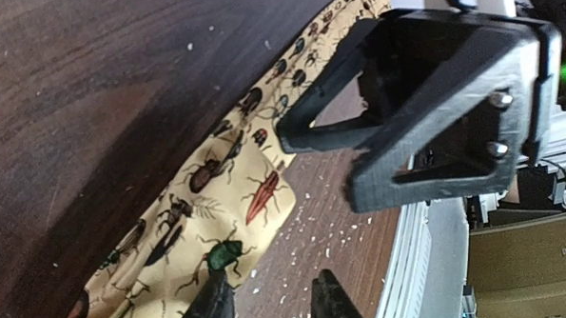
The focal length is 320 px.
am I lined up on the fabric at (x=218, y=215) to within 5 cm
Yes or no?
Yes.
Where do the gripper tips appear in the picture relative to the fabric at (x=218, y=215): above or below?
Below.
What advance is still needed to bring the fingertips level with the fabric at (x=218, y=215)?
2.0 cm.
